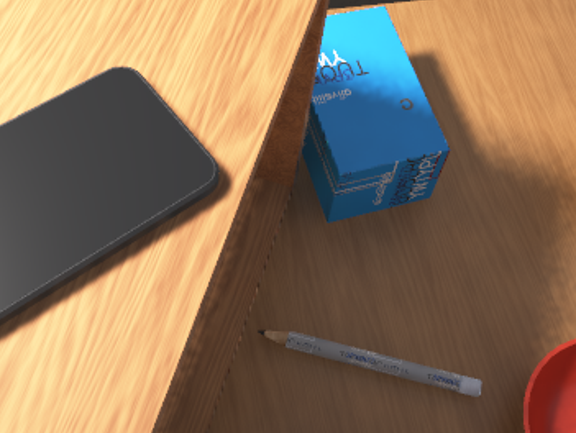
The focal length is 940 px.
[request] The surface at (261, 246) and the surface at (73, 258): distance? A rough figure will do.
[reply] approx. 11 inches
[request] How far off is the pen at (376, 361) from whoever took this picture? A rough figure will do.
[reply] approx. 23 inches
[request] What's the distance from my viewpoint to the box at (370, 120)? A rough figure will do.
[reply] approx. 24 inches
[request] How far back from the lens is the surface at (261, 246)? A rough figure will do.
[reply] approx. 25 inches
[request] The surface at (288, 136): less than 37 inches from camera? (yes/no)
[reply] yes
